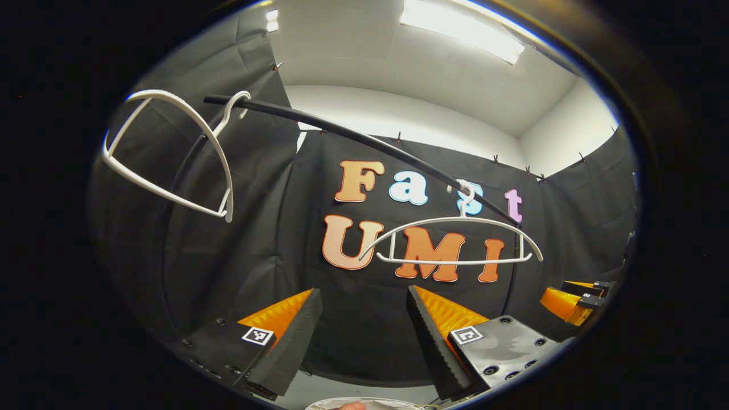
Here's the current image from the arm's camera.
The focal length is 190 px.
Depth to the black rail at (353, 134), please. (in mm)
Somewhere near 253 millimeters.

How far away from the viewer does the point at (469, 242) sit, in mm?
The depth is 852 millimeters.

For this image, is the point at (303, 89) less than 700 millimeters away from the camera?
No.

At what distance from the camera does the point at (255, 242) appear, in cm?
Roughly 79.1 centimeters from the viewpoint.

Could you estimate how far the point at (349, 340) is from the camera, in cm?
About 66.9 centimeters.

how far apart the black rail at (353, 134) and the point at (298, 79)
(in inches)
Roughly 95.5 inches in a straight line.

